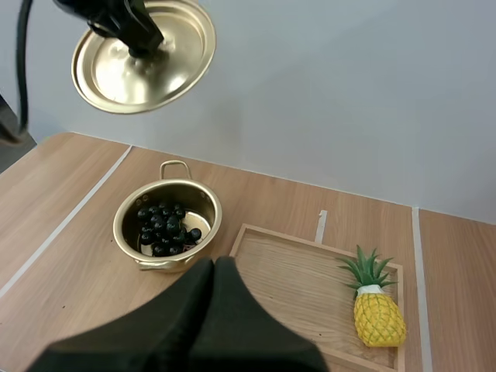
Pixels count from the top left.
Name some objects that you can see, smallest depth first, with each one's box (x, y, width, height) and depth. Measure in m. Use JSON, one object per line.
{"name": "yellow toy pineapple", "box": [339, 246, 67, 101], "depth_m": 0.362}
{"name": "wooden tray", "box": [230, 225, 175, 147], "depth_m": 0.457}
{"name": "gold metal pot", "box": [113, 160, 109, 112], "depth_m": 0.511}

